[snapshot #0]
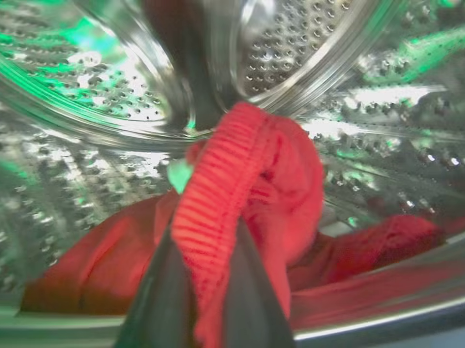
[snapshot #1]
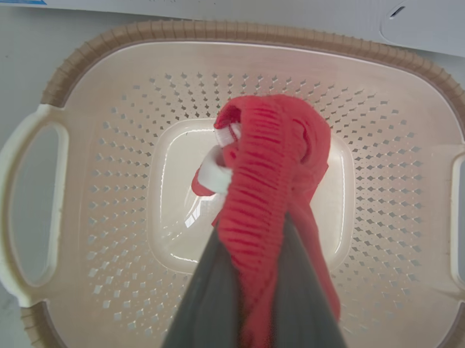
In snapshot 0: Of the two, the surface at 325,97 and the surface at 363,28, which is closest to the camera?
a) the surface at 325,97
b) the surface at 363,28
b) the surface at 363,28
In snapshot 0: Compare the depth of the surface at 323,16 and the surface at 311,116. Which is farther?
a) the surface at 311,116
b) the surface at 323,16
a) the surface at 311,116
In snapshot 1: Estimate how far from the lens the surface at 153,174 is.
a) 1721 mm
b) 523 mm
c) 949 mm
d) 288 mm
d) 288 mm
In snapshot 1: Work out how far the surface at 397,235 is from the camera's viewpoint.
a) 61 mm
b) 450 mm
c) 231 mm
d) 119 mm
c) 231 mm
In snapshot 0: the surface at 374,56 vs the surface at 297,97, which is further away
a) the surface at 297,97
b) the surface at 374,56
a) the surface at 297,97
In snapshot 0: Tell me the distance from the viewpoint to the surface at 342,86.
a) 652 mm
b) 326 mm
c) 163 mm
b) 326 mm
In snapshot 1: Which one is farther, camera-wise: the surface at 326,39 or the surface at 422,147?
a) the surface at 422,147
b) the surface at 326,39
a) the surface at 422,147
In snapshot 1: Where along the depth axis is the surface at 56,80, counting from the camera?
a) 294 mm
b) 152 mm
b) 152 mm
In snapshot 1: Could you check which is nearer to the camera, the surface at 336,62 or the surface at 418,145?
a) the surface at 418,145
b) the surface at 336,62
b) the surface at 336,62
